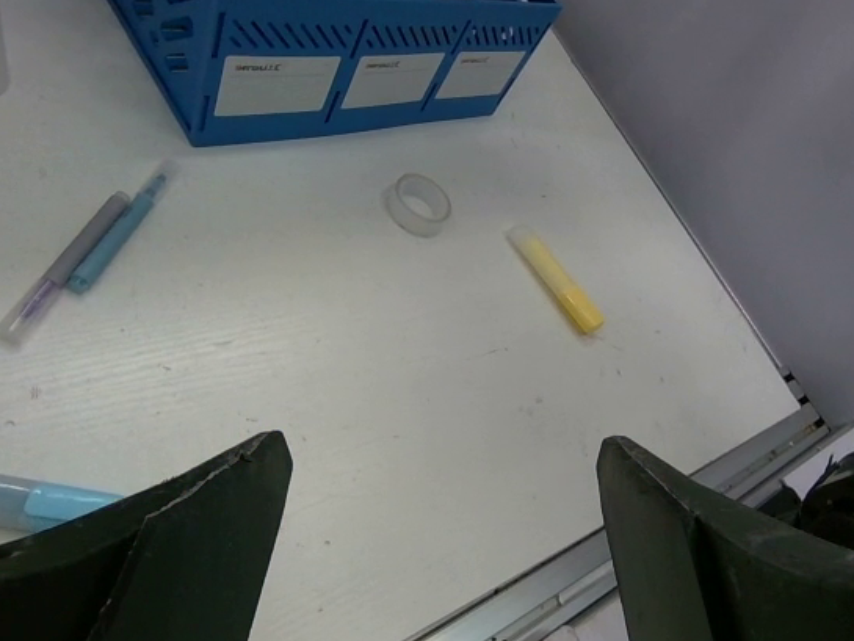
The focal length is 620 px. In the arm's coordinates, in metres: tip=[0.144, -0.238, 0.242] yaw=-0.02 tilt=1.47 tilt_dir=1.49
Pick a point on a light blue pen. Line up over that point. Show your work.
Light blue pen: at (86, 275)
Where the gripper would land: (239, 616)
Gap right in the image ~ -0.124 m
Gap up in the image ~ 0.174 m
Image right, in the arm's axes = (cos(yaw), sin(yaw)) = (cos(-0.02), sin(-0.02)) = (1.000, -0.020)
Image up, in the arm's axes = (-sin(yaw), cos(yaw)) = (0.020, 1.000)
Move = gap right * image right + gap up * image up = -0.124 * (1.000, -0.020) + 0.174 * (0.020, 1.000) = (-0.121, 0.176) m
Target = tip + move = (0.144, -0.238) + (-0.121, 0.176) = (0.023, -0.062) m
Length of the move = sqrt((-0.121)**2 + 0.176**2) = 0.214 m
Lined up before the move (within 0.02 m)? 0.214 >= 0.02, so no
